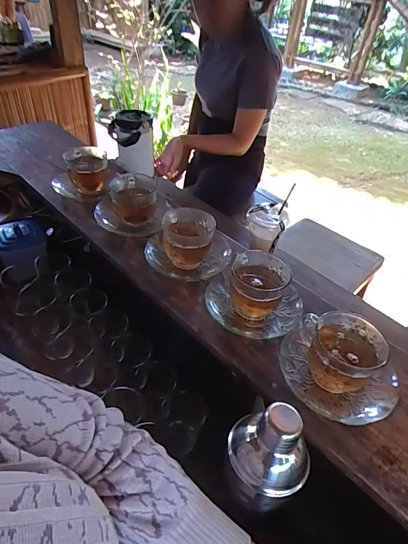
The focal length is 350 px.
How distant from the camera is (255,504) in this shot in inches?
14.08

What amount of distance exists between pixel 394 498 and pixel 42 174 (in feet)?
2.532

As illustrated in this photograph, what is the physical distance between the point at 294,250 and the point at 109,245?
2.219 feet

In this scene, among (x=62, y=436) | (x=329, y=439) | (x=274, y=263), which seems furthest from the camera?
(x=274, y=263)

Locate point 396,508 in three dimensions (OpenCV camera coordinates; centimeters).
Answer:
(18.5, 22.8, 33.7)

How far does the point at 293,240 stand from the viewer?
1.114 meters

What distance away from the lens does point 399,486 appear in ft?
1.148

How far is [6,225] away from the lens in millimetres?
661

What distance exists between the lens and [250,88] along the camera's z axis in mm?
1009

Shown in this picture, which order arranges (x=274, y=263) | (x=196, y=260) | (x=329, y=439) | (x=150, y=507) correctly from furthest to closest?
(x=196, y=260) → (x=274, y=263) → (x=329, y=439) → (x=150, y=507)

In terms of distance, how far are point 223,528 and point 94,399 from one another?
0.169 m

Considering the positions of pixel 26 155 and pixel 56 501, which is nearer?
pixel 56 501

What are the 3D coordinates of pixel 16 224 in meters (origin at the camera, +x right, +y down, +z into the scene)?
(-0.352, -0.089, 0.657)

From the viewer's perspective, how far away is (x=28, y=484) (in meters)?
0.222

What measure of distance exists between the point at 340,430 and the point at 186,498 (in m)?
0.179

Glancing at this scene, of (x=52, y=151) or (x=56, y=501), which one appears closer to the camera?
(x=56, y=501)

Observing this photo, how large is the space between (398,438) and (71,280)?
0.553 metres

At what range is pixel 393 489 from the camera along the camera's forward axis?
0.348 metres

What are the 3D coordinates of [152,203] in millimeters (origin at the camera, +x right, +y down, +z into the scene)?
(-89, -119, 607)

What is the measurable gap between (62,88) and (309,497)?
1.538 m

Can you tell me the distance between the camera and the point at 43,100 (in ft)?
4.160

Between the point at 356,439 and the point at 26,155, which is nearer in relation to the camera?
the point at 356,439

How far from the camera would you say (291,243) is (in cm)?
111.6
